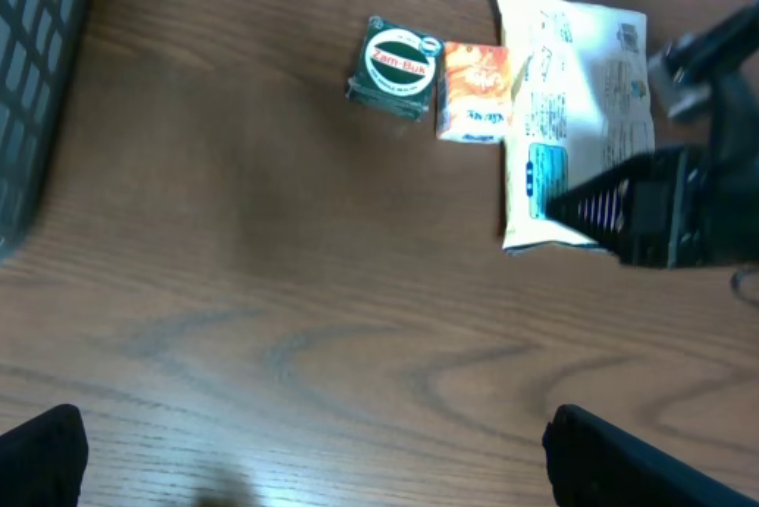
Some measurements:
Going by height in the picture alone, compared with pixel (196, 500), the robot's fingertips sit higher.
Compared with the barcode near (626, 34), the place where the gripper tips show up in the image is lower.
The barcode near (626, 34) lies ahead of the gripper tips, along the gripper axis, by 349 mm.
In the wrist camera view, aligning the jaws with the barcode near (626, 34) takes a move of 250 mm to the right and 72 mm up.
